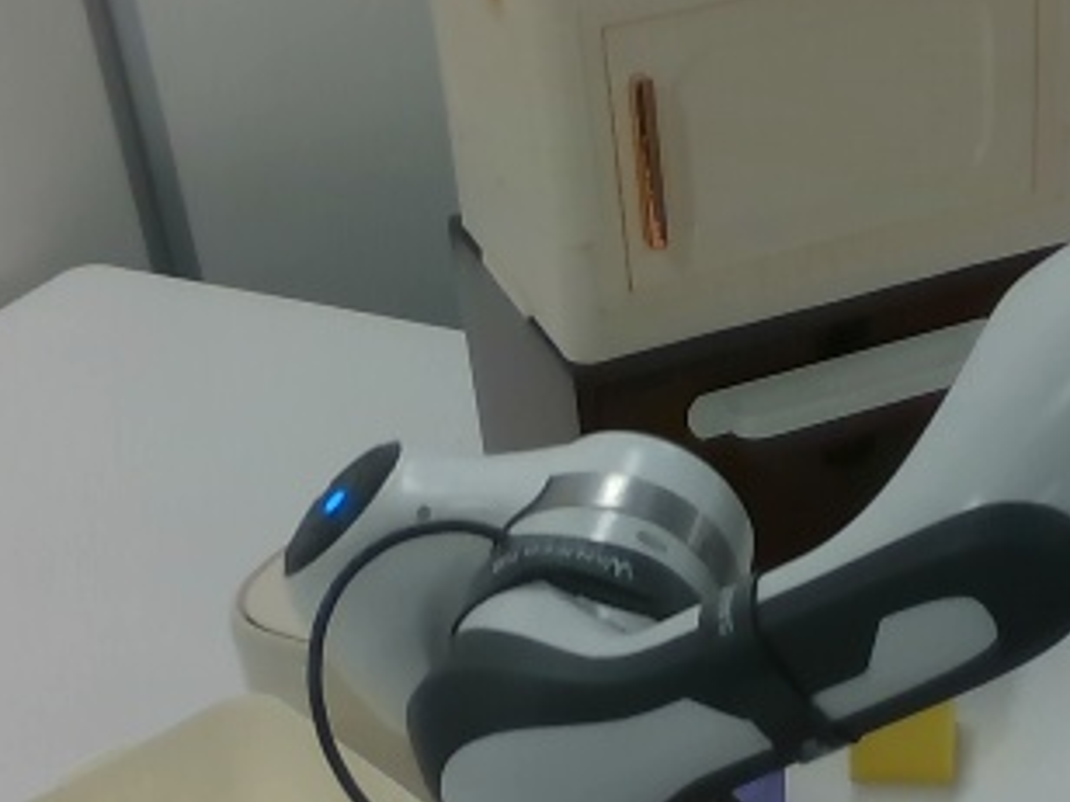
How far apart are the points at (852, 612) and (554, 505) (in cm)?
15.6
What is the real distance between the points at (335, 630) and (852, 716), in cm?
22.9
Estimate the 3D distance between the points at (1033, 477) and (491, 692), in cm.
19.5
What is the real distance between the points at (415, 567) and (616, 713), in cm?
14.0
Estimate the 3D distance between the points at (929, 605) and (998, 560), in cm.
2.7
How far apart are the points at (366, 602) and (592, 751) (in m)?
0.143
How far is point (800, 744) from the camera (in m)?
0.694
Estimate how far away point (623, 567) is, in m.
0.746
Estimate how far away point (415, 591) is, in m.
0.803
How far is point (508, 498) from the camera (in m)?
0.787
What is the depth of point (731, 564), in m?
0.789
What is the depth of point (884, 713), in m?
0.682
